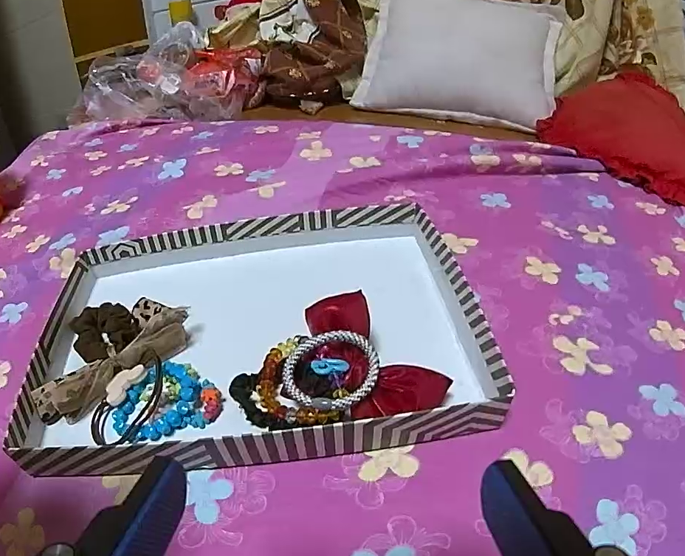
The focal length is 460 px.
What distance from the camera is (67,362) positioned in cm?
32.1

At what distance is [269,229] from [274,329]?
0.359ft

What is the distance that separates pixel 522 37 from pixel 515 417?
86.6 cm

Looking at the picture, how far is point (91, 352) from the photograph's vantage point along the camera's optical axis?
0.30m

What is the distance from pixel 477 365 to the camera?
11.54 inches

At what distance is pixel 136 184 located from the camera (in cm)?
58.6

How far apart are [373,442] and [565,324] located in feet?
0.65

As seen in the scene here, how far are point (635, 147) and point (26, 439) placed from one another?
2.699ft

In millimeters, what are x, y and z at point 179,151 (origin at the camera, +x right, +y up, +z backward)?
(-255, 208, -669)

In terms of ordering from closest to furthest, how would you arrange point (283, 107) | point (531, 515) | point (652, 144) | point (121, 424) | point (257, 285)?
point (531, 515) → point (121, 424) → point (257, 285) → point (652, 144) → point (283, 107)

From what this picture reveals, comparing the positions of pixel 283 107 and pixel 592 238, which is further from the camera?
pixel 283 107

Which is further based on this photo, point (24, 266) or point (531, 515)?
point (24, 266)

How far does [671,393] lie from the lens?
0.905ft

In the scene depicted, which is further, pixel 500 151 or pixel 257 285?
pixel 500 151

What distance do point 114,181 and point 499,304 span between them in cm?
55.2

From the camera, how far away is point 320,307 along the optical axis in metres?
0.31

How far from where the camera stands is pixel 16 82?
52.07 inches

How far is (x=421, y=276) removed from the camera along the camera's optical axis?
387mm

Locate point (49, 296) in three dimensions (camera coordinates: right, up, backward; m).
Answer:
(-0.302, -0.010, -0.398)

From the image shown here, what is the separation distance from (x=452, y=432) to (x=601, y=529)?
0.372 feet

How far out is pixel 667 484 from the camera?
0.22 metres

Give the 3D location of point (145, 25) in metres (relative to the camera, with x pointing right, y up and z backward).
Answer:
(-0.575, 0.786, -1.117)

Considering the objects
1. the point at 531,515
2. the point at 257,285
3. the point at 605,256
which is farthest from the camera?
the point at 605,256
